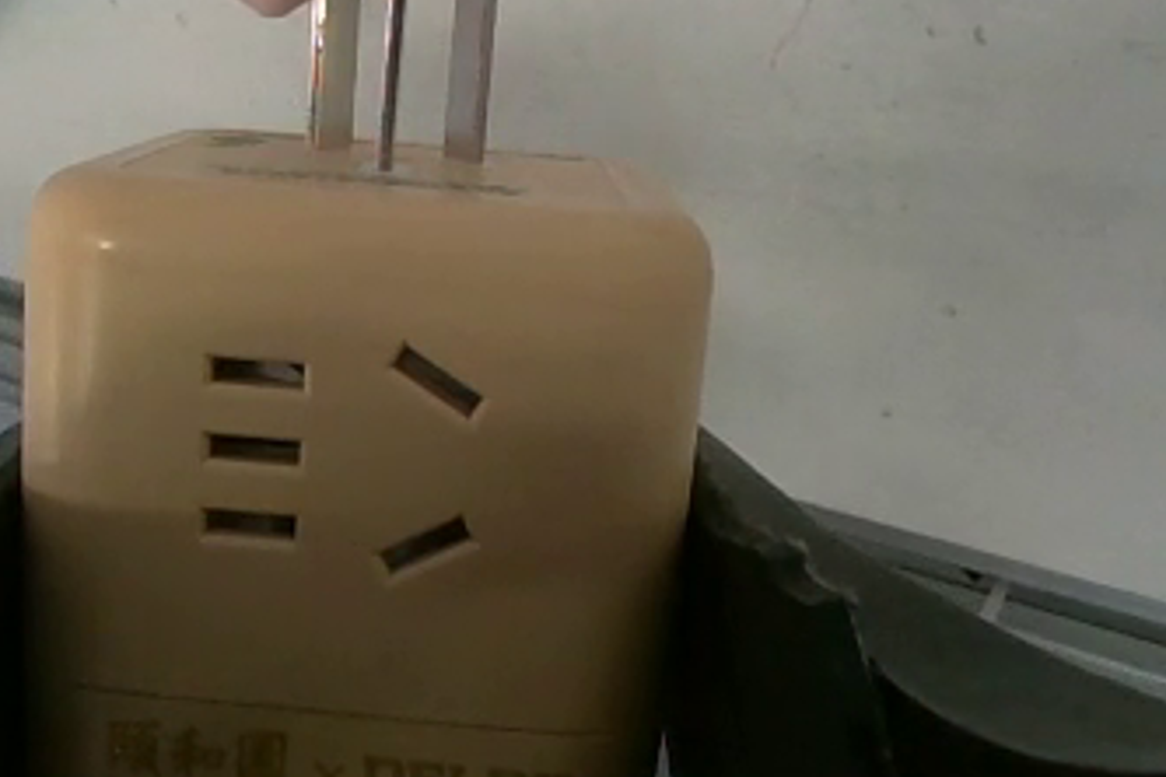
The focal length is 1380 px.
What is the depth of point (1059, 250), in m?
0.274
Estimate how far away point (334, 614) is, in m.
0.112
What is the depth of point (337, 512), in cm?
11.0
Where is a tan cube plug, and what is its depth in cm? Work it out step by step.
Location: (358, 435)
Edge pixels: (25, 356), (693, 426)
Apparent size = sqrt((693 - 25)**2 + (426 - 356)**2) = 672 px
True size ~ 5.4 cm
Distance = focal length * true size / apparent size = 1380 * 5.4 / 672 = 11.1 cm
